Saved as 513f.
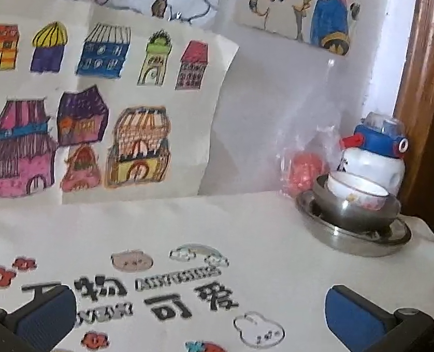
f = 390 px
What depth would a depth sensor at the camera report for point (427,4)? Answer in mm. 563 mm.
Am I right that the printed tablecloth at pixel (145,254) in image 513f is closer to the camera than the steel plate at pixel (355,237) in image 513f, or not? Yes.
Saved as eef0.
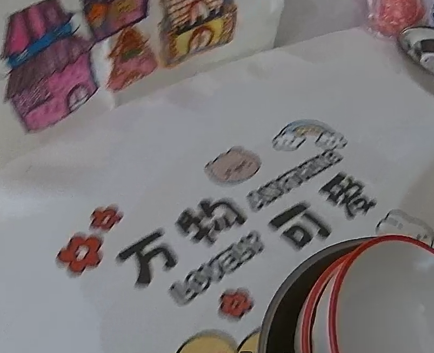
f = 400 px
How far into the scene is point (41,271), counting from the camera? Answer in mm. 243 mm.
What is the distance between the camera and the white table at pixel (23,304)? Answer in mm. 226 mm.
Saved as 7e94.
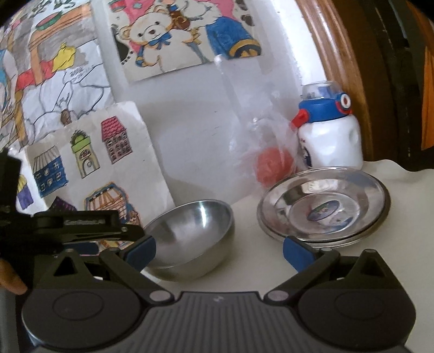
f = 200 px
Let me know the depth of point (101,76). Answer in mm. 221 mm.
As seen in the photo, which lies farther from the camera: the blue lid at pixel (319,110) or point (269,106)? Point (269,106).
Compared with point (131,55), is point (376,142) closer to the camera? No.
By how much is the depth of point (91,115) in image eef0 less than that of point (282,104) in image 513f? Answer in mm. 221 mm.
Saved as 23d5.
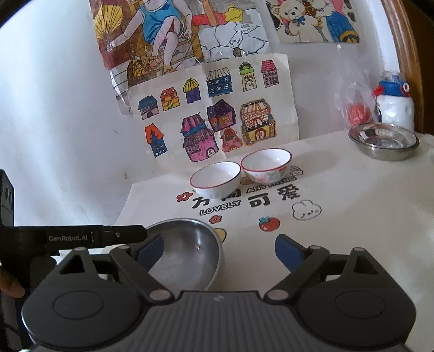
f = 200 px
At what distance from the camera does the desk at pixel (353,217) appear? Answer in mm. 213 mm.
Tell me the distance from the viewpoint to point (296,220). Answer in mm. 244 mm.
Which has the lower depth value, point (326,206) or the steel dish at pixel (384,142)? Point (326,206).
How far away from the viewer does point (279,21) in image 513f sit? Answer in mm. 517 mm.
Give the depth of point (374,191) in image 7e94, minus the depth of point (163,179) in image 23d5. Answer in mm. -281 mm.
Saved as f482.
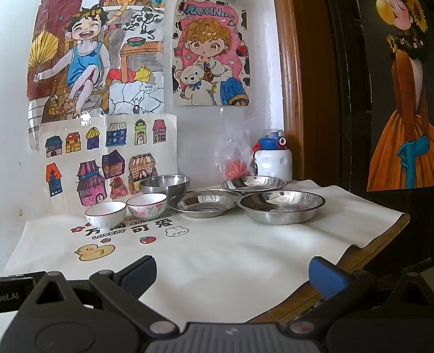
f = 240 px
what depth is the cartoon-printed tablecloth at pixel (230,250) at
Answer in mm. 309 mm.
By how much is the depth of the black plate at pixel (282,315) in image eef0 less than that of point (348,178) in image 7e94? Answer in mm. 97 mm.
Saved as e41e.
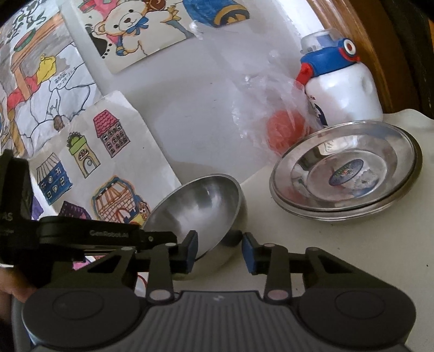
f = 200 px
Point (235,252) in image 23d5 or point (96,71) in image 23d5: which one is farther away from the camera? Point (96,71) in image 23d5.
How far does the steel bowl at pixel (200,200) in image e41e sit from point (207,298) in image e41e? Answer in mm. 164 mm.
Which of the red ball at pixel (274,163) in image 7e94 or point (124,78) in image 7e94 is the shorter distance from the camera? Point (124,78) in image 7e94.
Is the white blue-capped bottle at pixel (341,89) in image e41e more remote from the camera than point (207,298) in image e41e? Yes.
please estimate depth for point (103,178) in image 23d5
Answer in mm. 500 mm.
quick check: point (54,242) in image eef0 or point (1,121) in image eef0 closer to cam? Point (54,242) in image eef0.
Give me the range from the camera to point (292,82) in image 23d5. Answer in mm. 404 mm.
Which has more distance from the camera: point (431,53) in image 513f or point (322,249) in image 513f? Point (431,53) in image 513f.
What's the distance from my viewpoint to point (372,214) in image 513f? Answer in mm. 457 mm.
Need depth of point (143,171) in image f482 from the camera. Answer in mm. 616 mm.
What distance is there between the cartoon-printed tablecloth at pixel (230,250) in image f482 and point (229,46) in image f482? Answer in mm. 640 mm.
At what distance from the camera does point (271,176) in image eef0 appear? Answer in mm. 296 mm.
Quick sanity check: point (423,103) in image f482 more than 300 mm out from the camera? Yes.
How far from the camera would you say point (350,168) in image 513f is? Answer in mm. 586 mm.
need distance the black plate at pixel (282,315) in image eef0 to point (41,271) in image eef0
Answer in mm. 174 mm.
